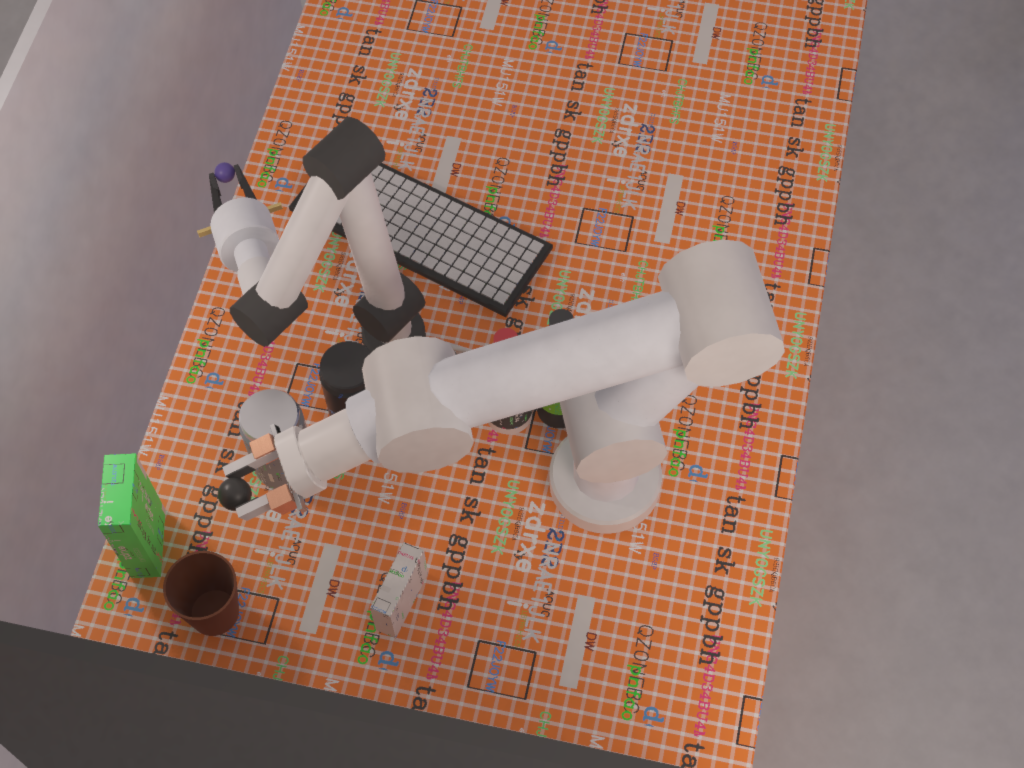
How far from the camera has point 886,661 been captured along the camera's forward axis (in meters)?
2.738

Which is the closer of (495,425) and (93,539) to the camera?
(495,425)

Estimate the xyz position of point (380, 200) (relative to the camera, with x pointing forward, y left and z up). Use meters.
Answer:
(2.208, 0.186, 0.260)

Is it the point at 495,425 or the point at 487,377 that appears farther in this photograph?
the point at 495,425

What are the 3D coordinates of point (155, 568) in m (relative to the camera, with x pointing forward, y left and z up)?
(1.935, 0.443, -0.229)

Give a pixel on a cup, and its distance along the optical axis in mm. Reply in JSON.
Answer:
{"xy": [203, 592], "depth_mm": 1943}

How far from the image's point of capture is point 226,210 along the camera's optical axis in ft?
6.504

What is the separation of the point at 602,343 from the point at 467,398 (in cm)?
16.6

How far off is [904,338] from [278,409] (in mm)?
1552

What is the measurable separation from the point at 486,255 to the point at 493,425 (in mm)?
263

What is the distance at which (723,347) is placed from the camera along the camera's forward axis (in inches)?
63.82

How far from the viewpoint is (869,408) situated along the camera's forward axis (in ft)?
9.760

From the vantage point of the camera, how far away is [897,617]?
9.108ft

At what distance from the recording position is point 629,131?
2279 millimetres

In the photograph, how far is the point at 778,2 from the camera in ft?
7.844

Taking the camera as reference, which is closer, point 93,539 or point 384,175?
point 384,175

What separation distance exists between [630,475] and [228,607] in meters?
0.503

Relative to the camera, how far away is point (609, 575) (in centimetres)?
195.2
